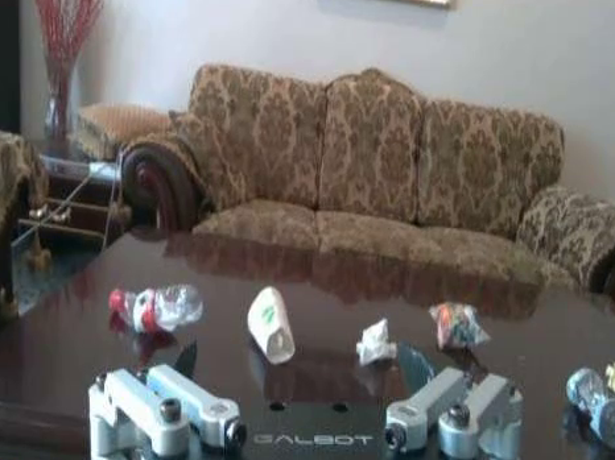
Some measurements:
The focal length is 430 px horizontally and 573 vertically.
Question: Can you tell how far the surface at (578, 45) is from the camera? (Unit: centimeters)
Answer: 263.4 cm.

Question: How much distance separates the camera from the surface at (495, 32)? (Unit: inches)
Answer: 102.9 in.

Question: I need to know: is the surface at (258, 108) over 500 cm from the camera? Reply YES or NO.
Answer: NO.

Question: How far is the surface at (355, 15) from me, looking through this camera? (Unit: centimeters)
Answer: 257.8 cm.

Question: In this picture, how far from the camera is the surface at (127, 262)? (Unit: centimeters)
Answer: 106.5 cm.

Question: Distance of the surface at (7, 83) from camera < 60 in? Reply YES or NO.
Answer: NO.

